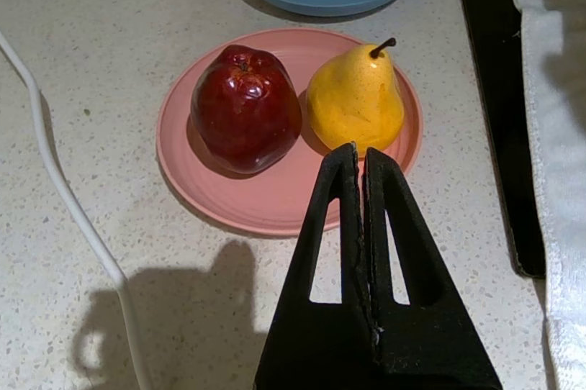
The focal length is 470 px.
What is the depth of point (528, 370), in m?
0.26
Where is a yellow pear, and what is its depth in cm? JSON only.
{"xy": [353, 93], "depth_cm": 27.7}
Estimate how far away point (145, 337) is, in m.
0.26
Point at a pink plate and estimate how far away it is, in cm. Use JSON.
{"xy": [258, 203], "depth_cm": 30.1}
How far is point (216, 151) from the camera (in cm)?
27.8
